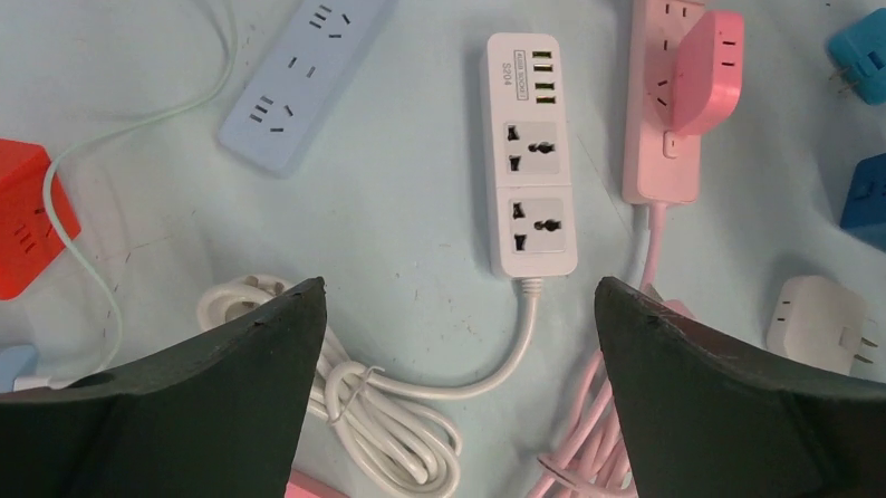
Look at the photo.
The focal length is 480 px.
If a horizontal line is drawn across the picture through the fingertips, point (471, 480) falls below it.
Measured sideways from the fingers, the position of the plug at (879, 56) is 320 millimetres right.
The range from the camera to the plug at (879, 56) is 365 millimetres.
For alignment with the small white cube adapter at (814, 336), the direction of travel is right.
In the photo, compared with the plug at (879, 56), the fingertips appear lower.
